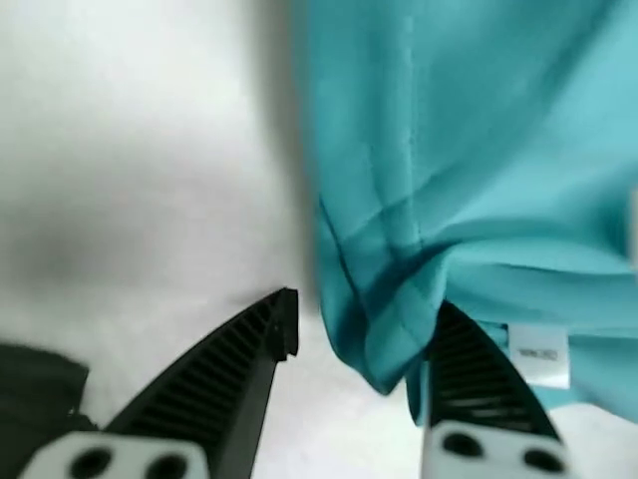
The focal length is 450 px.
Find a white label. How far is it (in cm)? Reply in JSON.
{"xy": [538, 354], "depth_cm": 13.6}
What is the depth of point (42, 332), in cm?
12.8
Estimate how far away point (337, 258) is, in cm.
12.2
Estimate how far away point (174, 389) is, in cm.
9.0
